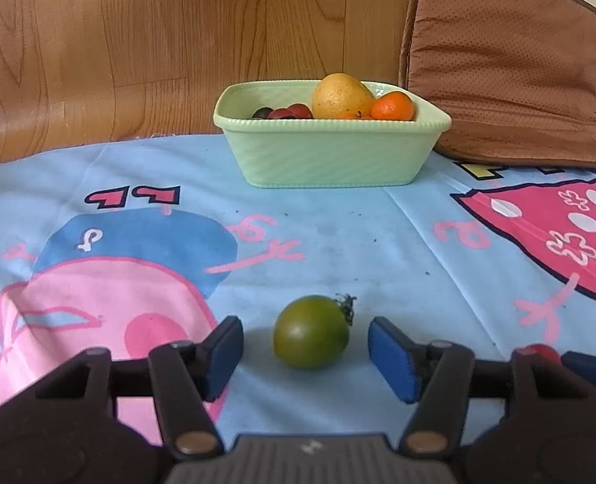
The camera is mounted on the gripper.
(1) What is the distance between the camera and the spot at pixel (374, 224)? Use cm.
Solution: In camera coordinates, the spot at pixel (374, 224) has a depth of 23.6cm.
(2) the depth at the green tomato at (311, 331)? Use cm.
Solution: From where the picture was taken, the green tomato at (311, 331) is about 13.8cm away.
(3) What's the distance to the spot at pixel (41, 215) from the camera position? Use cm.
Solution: The spot at pixel (41, 215) appears at a camera distance of 24.2cm.
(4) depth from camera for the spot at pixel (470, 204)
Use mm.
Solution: Seen from the camera, the spot at pixel (470, 204) lies at a depth of 259mm.
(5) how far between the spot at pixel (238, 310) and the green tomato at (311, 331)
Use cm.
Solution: The real-world distance between the spot at pixel (238, 310) and the green tomato at (311, 331) is approximately 5.1cm.
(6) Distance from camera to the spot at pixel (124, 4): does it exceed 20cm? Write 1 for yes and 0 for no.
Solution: 1
